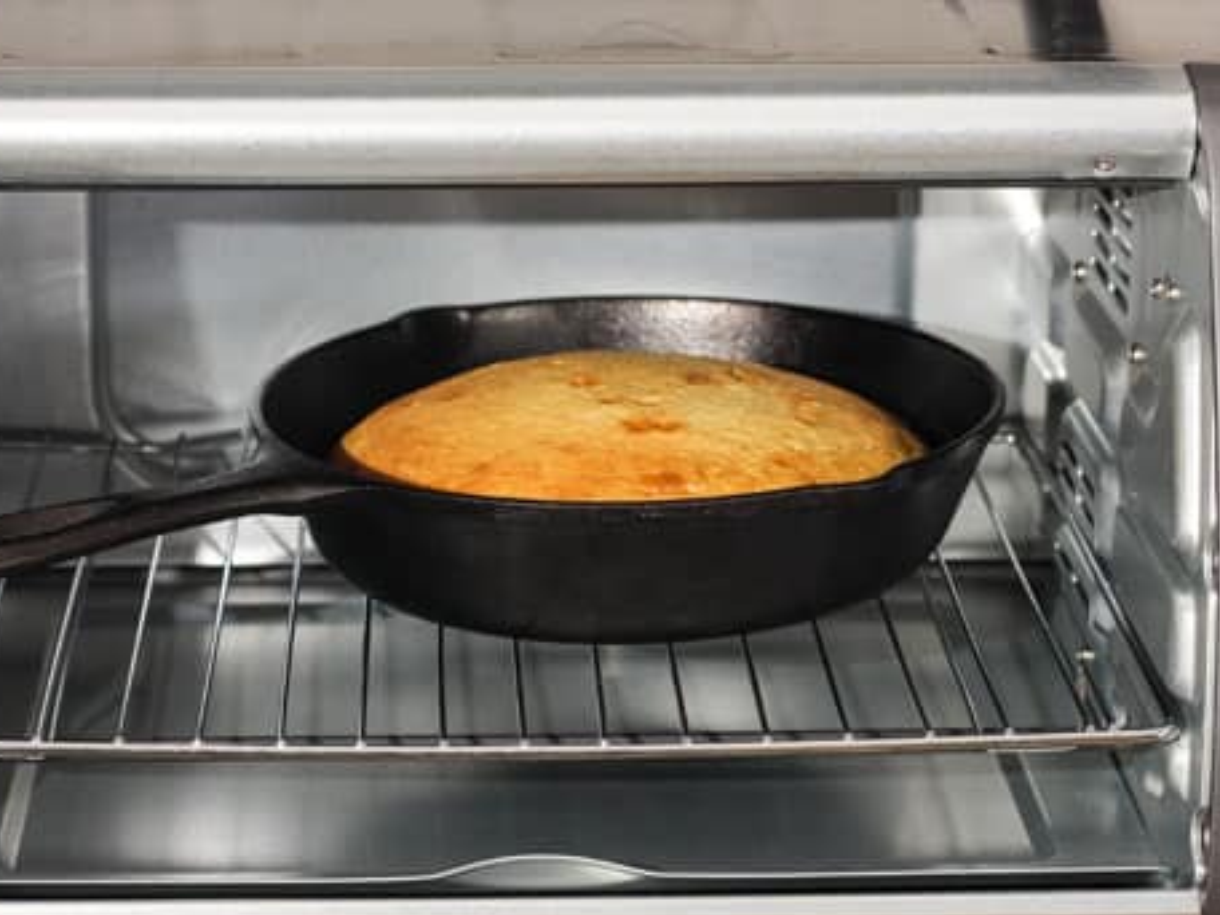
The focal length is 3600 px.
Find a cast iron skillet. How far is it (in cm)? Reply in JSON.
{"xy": [560, 539], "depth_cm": 90.4}
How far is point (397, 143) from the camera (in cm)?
90.4
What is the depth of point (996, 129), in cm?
90.9
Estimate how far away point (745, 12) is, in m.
0.98
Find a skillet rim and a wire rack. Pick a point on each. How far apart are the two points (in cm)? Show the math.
Skillet rim: pixel (654, 504), depth ≈ 89.8 cm
Wire rack: pixel (496, 699), depth ≈ 102.8 cm
Offset in the image plane ≈ 7.0 cm
Depth offset = 102.8 - 89.8 = 13.0 cm
Straight-line distance = √(offset in the image plane² + depth offset²) = √(7.0² + 13.0²) = 14.8 cm
